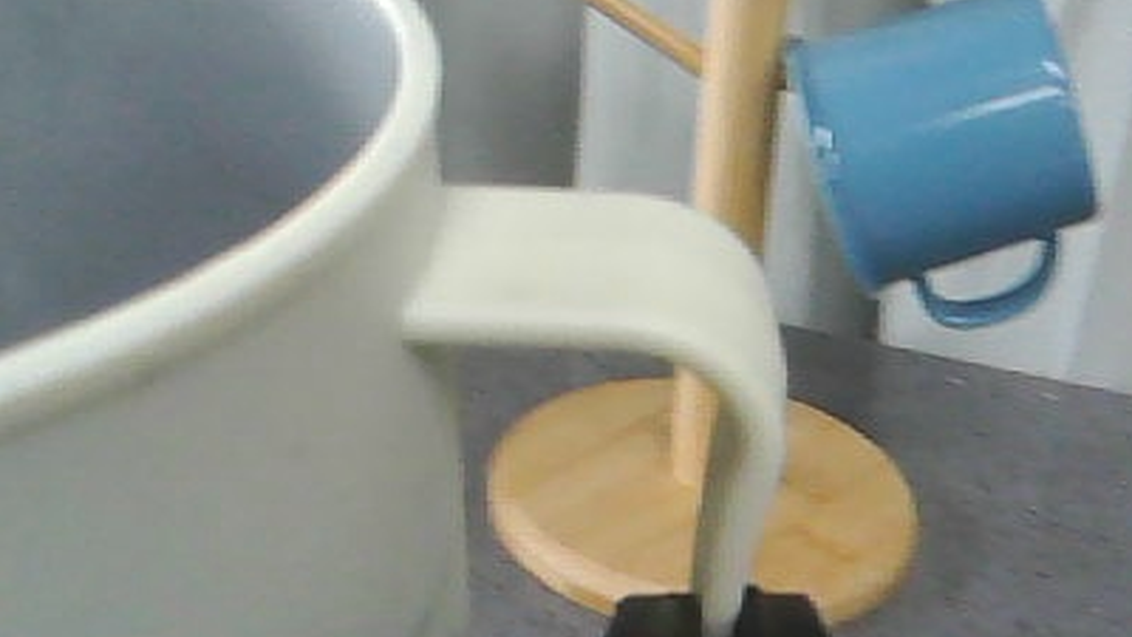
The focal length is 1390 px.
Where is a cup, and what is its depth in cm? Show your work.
Location: (940, 108)
Endpoints: (823, 199), (1081, 133)
Apparent span = √((1081 - 823)² + (199 - 133)²) = 266 px
Actual span ≈ 6.8 cm
Distance = focal length × actual span / apparent span = 1390 × 6.8 / 266 = 35.5 cm
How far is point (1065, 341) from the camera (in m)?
0.56
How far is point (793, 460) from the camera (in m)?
0.46
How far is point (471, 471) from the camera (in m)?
0.45
